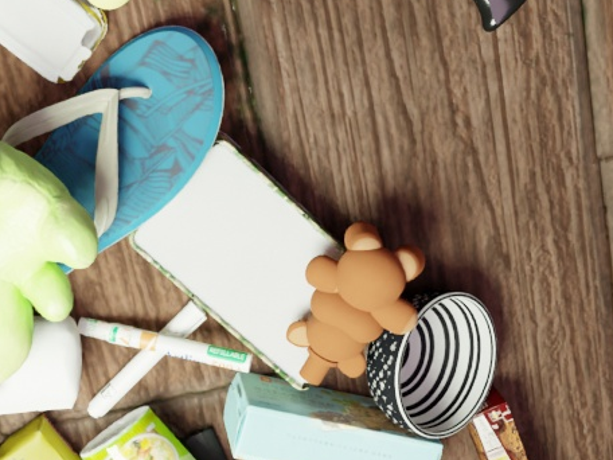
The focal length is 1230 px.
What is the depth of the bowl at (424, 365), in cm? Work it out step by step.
Edge pixels: (431, 294), (431, 439)
Actual size ~ 12.0 cm
Apparent size = 439 - 294 = 145 px
Depth = focal length * actual size / apparent size = 1230 * 12.0 / 145 = 101.8 cm
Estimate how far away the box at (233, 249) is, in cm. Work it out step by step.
Edge pixels: (136, 229), (304, 383)
Actual size ~ 18.4 cm
Apparent size = sqrt((304 - 136)**2 + (383 - 229)**2) = 228 px
Depth = focal length * actual size / apparent size = 1230 * 18.4 / 228 = 99.3 cm
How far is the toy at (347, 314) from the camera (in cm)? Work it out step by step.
Edge pixels: (355, 222), (355, 378)
Actual size ~ 12.2 cm
Apparent size = 378 - 222 = 156 px
Depth = focal length * actual size / apparent size = 1230 * 12.2 / 156 = 96.2 cm
